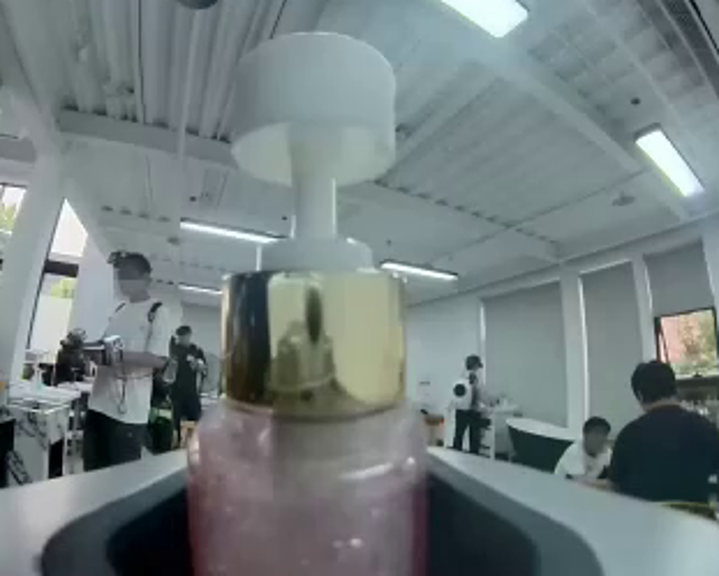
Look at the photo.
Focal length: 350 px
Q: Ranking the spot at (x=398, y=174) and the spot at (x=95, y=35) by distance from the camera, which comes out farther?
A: spot at (x=398, y=174)
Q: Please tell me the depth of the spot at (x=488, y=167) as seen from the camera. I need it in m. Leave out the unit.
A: 2.81
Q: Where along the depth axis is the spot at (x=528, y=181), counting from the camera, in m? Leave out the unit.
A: 2.99
